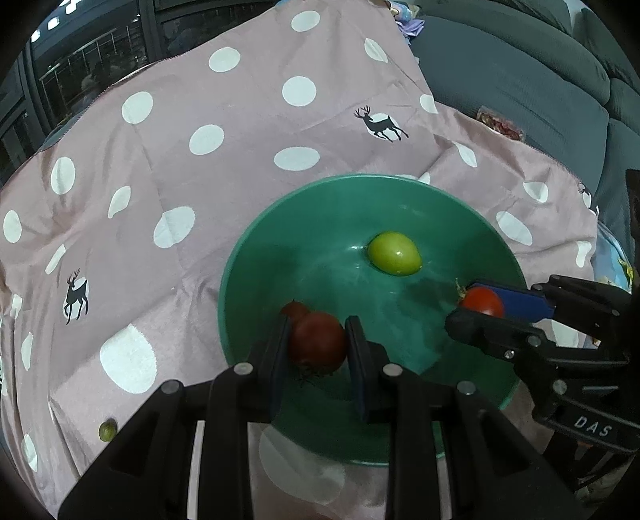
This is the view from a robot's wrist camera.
Please tell me the depth of the green bowl @ x=280, y=208 as seen from the camera. No need to be exact. 7in
Could you tell me how far apart the pink dotted cloth @ x=240, y=120 and the dark red tomato @ x=317, y=345 really are? No need to be exact. 17in
depth of the dark red tomato @ x=317, y=345
No need to be exact. 4in
How far into the scene is point x=482, y=340, counting from the camera? No need to be exact. 4in
the camera and point x=137, y=206 less than 25in apart? Yes
When you look at this picture and think about how far things are from the camera, which would you say is nearer, the pink dotted cloth @ x=240, y=120 or point x=378, y=177? Point x=378, y=177
